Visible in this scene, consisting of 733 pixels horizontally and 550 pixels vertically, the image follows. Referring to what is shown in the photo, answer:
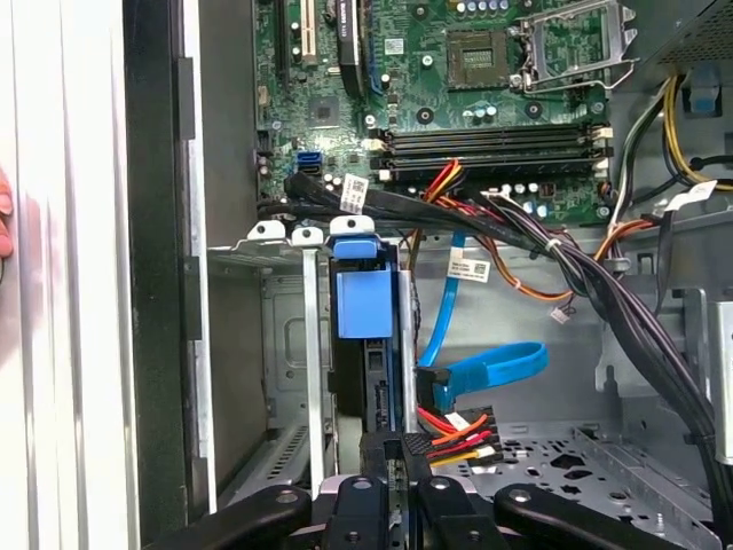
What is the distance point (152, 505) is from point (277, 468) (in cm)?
8.5

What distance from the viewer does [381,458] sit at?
0.463 feet

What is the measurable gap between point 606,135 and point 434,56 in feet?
0.418

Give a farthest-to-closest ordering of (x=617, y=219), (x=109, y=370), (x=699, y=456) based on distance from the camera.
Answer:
1. (x=109, y=370)
2. (x=617, y=219)
3. (x=699, y=456)

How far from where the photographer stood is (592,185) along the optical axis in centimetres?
31.0

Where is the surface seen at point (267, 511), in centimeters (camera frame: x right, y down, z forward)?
(-2.1, 5.1, 9.9)

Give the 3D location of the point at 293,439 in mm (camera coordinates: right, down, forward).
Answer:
(-44, 101, 287)

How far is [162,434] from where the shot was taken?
0.165m

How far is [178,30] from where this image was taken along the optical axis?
0.563 feet

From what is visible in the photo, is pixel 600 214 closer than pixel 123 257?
Yes

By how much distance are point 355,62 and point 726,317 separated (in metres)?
0.213

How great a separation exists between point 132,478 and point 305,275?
10.77 inches

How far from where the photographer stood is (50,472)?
34.9cm

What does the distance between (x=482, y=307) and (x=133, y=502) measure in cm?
30.5

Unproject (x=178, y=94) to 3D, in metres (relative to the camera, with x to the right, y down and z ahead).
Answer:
(-0.070, -0.070, 0.170)

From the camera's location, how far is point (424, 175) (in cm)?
30.1

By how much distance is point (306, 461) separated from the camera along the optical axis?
0.807ft

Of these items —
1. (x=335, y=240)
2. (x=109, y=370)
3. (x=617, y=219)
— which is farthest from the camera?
(x=109, y=370)

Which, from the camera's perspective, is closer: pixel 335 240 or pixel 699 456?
pixel 335 240

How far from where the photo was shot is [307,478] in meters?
0.228

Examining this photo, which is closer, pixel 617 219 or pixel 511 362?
pixel 511 362

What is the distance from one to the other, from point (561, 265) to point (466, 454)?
0.123m

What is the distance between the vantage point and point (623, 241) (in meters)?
0.286
